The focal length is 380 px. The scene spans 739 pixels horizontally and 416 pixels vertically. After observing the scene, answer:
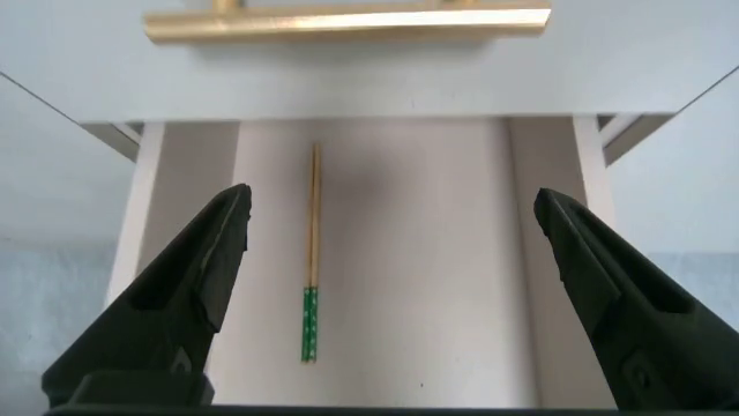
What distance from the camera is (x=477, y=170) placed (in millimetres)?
422

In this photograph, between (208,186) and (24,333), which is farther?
(24,333)

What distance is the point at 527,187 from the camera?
37.7 centimetres

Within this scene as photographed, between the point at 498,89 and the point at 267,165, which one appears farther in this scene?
the point at 267,165

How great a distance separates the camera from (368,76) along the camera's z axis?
226 mm

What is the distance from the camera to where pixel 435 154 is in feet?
1.422

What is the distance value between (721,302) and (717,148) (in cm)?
58.9

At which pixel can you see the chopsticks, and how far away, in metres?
[311, 252], 0.405 metres

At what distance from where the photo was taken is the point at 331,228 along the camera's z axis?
41.2 centimetres

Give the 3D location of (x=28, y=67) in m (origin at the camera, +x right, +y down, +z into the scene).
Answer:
(-0.191, -0.079, 0.212)

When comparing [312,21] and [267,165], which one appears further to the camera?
[267,165]

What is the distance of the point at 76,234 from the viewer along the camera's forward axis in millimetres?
527

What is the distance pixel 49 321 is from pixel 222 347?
0.673 meters

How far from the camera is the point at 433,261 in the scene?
0.395m

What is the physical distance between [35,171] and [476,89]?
0.383 meters

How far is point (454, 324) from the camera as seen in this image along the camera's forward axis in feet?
1.234

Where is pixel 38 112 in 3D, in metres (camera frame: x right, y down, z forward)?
(-0.222, -0.064, 0.253)

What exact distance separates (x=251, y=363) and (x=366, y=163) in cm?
24.3
